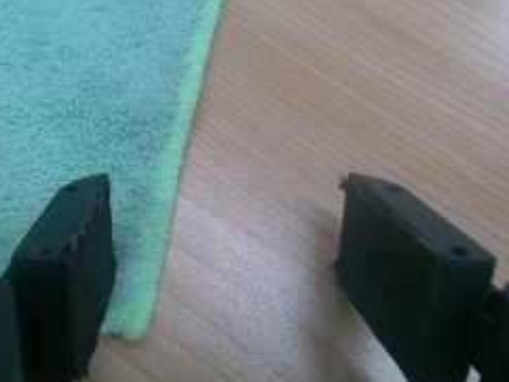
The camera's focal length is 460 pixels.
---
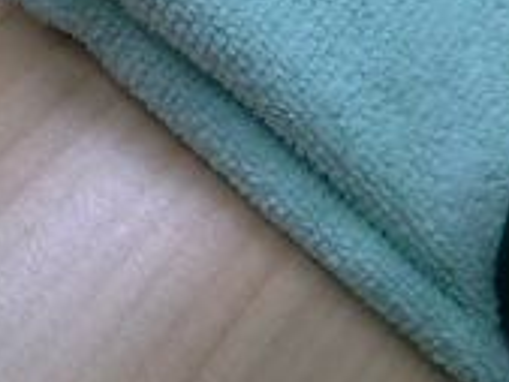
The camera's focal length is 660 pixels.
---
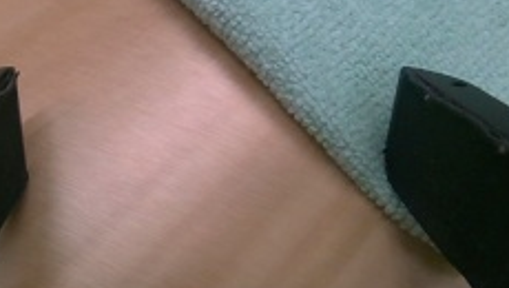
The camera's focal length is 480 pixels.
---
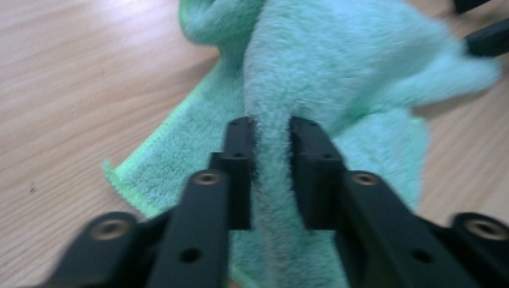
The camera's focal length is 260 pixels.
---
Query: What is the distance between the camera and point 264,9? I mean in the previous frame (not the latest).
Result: 10.1 centimetres
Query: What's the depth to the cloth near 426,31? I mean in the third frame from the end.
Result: 9.9 centimetres
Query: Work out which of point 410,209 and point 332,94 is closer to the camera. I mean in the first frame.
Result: point 410,209
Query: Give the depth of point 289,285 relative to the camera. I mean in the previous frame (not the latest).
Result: 9.9 centimetres
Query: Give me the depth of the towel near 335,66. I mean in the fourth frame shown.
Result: 12.6 centimetres
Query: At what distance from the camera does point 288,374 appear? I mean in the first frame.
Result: 10.1 centimetres
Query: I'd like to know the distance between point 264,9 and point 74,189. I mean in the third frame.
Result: 5.5 centimetres
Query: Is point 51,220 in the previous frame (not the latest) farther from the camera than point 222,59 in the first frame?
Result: no
